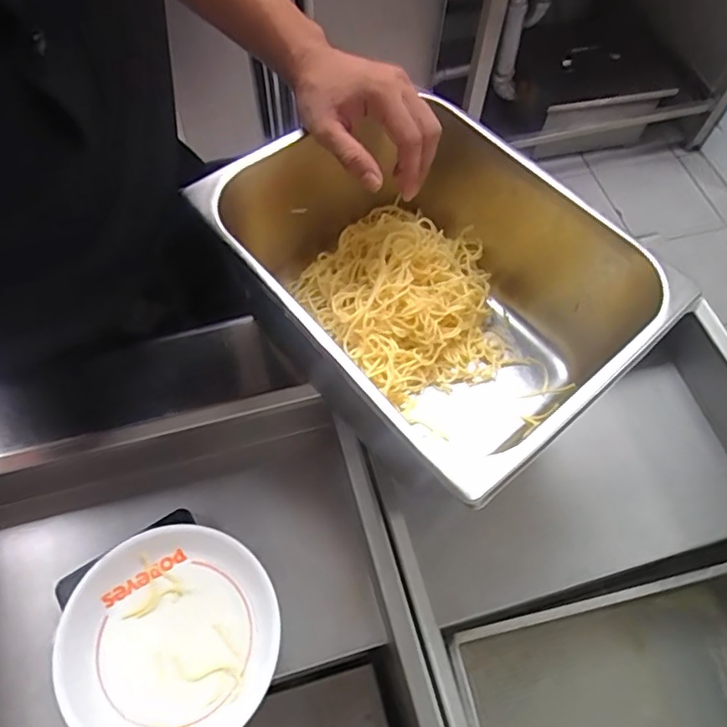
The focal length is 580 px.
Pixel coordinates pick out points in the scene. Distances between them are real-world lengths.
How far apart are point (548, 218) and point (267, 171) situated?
0.26 m

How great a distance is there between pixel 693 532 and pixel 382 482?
1.062 ft

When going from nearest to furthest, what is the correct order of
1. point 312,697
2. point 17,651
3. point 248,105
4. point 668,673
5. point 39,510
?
point 17,651 < point 39,510 < point 668,673 < point 312,697 < point 248,105

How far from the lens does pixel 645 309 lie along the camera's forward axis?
0.46 m

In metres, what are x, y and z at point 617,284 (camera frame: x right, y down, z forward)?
(0.208, -0.065, 0.472)

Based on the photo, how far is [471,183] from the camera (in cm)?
56.3

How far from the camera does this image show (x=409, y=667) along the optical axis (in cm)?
44.0

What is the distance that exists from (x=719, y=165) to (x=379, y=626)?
1.74 metres

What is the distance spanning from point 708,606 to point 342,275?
21.71 inches

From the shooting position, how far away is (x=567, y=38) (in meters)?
1.75

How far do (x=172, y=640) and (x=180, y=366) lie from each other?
0.794ft

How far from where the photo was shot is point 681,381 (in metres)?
0.65

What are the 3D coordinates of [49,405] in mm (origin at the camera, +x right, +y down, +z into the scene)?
(-283, 38, 522)

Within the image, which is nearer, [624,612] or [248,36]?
[248,36]

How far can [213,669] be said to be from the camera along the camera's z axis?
1.551 ft

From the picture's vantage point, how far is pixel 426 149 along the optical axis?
1.534 feet

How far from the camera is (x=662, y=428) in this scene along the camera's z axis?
0.62 meters

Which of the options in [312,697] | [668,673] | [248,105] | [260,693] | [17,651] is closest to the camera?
[260,693]

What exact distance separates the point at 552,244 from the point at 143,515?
1.580 ft

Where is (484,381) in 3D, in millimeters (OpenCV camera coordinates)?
(116, 17, 553)

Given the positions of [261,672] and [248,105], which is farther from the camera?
[248,105]

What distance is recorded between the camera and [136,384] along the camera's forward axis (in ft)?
1.78

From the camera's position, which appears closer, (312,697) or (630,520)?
(630,520)
